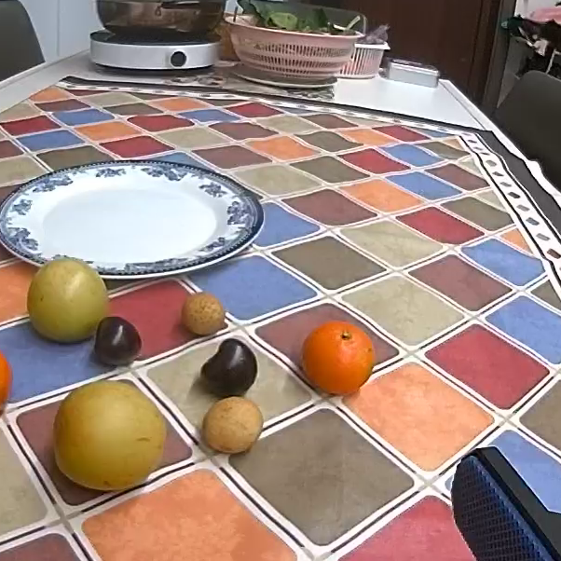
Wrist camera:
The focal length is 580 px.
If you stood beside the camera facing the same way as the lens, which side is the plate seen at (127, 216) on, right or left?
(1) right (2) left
(2) left

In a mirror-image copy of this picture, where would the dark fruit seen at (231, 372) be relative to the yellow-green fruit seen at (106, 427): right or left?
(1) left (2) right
(1) left

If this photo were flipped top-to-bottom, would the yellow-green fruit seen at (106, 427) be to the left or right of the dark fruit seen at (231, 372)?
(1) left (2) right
(1) left

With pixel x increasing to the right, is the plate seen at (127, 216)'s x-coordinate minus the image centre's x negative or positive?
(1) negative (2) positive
(1) negative

